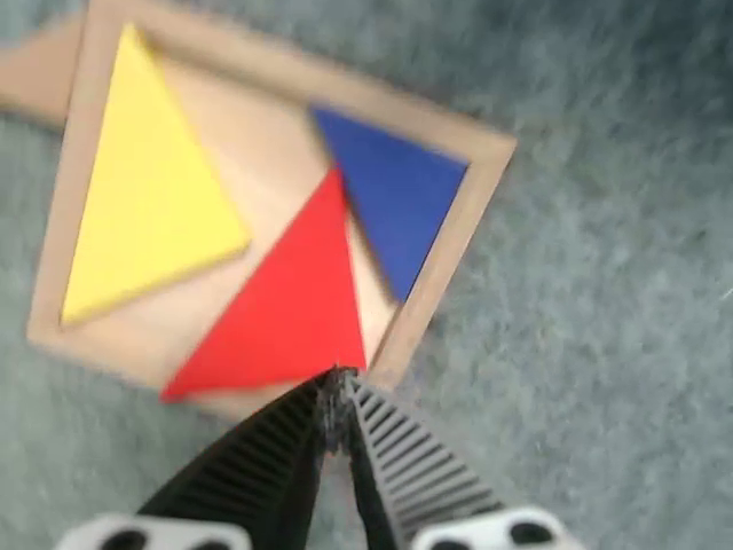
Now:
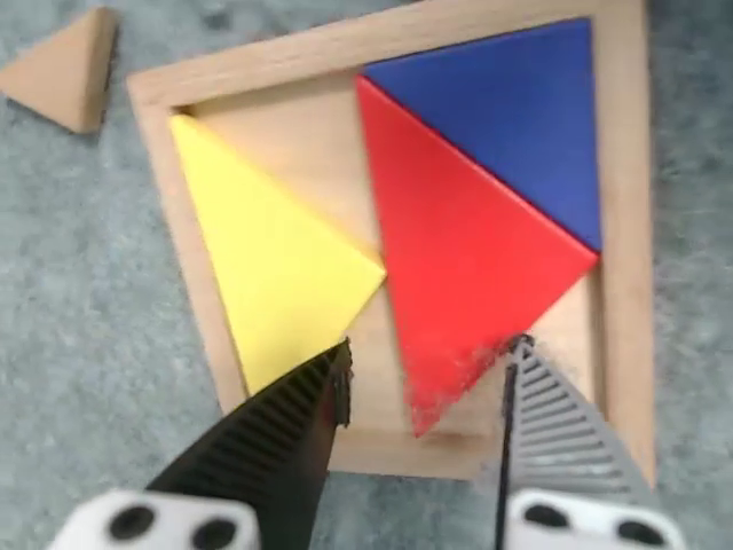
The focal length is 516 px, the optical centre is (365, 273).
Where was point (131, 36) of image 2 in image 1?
out of view
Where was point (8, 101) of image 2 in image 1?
out of view
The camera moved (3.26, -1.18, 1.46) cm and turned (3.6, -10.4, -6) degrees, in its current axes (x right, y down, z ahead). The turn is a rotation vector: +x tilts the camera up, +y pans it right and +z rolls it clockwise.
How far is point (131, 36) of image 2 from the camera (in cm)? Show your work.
In image 1: out of view, so can't triangulate
Depth ≈ 14.4 cm
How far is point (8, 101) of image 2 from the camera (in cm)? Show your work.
In image 1: out of view, so can't triangulate
Depth ≈ 16.3 cm
